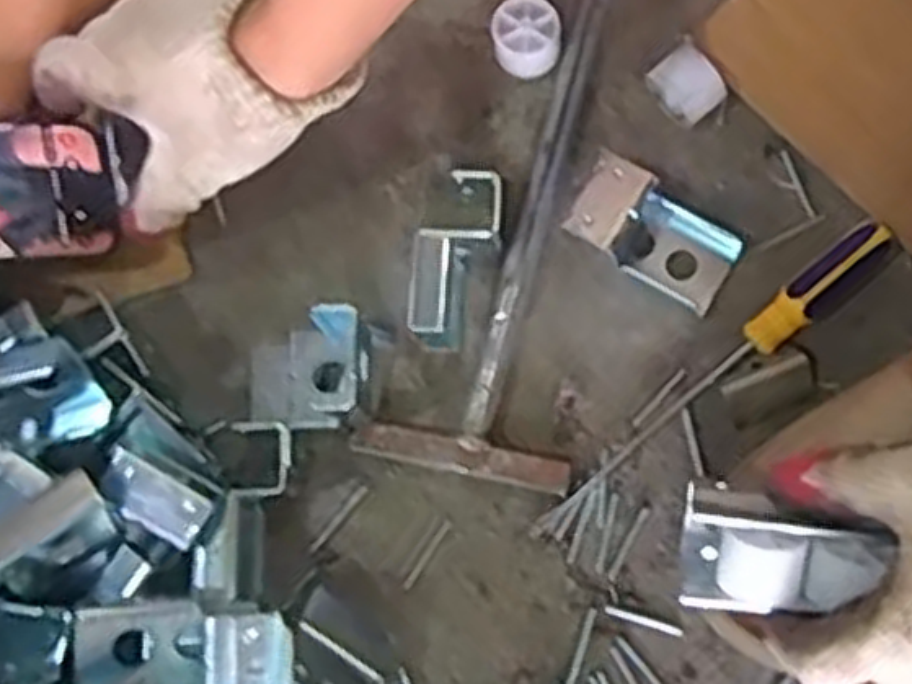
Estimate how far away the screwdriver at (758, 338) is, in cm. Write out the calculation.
Edges: (533, 529), (890, 230)
Physical size parallel to the image plane ≈ 22.7 cm
Apparent size = √((890 − 533)² + (529 − 230)²) = 466 px
Focal length ≈ 1150 px
Depth = focal length × physical size ÷ apparent size = 1150 × 22.7 ÷ 466 = 56.0 cm
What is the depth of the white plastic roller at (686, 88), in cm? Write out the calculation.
Edges: (663, 57), (710, 113)
Physical size parallel to the image plane ≈ 3.7 cm
Apparent size = √((710 − 663)² + (113 − 57)²) = 73 px
Depth = focal length × physical size ÷ apparent size = 1150 × 3.7 ÷ 73 = 58.3 cm
